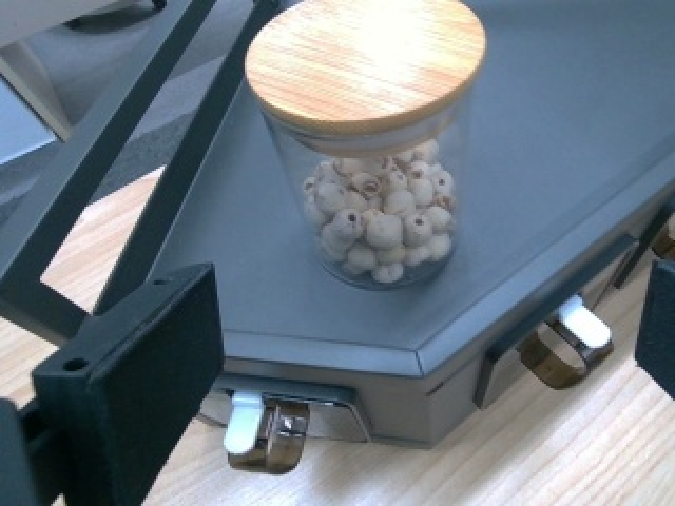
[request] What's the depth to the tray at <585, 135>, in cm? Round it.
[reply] The tray at <585, 135> sits about 21 cm away.
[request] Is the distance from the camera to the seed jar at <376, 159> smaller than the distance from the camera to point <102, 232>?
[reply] Yes.
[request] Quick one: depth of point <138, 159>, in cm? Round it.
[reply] Maybe 162 cm.
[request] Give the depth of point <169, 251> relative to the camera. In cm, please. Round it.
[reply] It's about 20 cm away.
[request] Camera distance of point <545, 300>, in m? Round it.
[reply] Point <545, 300> sits about 0.15 m away.
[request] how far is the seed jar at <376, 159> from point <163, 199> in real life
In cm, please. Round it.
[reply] ~11 cm
